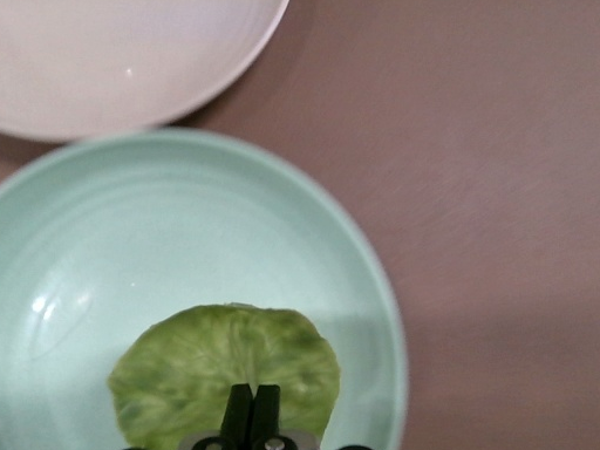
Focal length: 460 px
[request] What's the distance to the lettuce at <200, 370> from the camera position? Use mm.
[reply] Around 149 millimetres.
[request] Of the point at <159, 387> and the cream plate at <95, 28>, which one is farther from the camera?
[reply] the cream plate at <95, 28>
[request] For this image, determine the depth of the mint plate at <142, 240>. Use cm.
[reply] It's 20.3 centimetres away.
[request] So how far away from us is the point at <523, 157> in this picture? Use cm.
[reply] Approximately 23.0 centimetres.
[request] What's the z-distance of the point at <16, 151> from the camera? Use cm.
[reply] 21.2 centimetres or so.
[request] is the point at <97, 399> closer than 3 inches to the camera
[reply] no
